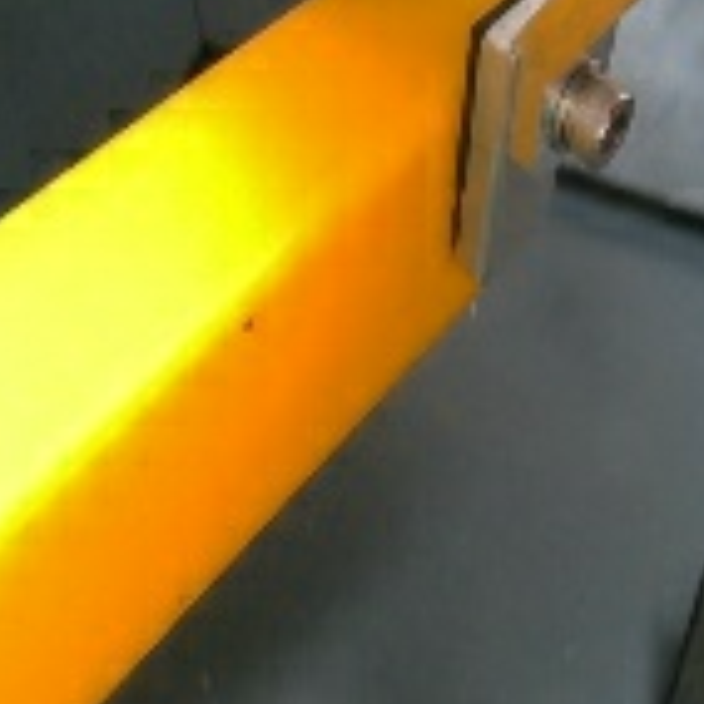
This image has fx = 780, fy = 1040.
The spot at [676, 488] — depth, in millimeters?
241 millimeters.
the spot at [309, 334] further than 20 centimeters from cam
No.
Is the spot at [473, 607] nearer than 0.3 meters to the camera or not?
Yes.
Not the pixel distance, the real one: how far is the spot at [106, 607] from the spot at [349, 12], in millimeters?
82 millimeters.
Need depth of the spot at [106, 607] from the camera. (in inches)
4.6 inches.
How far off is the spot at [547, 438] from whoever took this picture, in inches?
9.8 inches.
